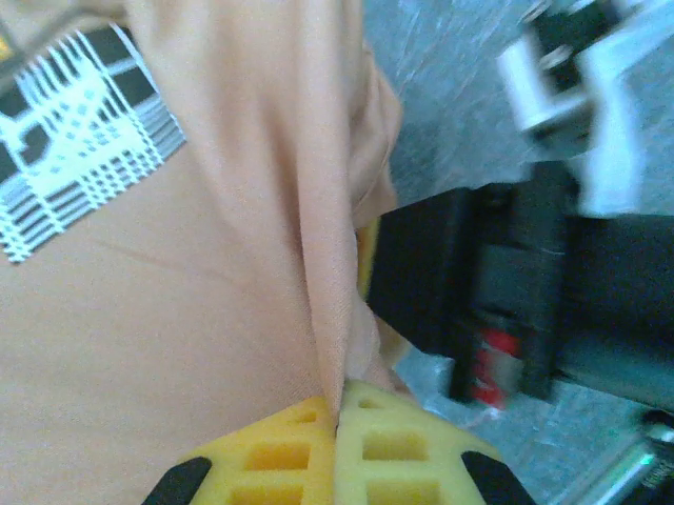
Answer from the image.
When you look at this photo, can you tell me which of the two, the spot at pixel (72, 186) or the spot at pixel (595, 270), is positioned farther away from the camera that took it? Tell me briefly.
It's the spot at pixel (72, 186).
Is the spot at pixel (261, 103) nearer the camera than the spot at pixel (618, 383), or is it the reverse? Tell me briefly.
The spot at pixel (618, 383) sits closer.
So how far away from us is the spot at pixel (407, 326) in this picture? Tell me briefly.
It's about 14.8 centimeters away.
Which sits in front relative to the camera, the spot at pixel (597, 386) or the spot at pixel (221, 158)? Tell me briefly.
The nearer one is the spot at pixel (597, 386).
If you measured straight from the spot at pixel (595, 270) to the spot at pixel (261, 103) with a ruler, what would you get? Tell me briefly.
Looks like 13.2 centimeters.
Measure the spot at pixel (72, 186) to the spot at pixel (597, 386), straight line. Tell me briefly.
Around 19.6 centimeters.
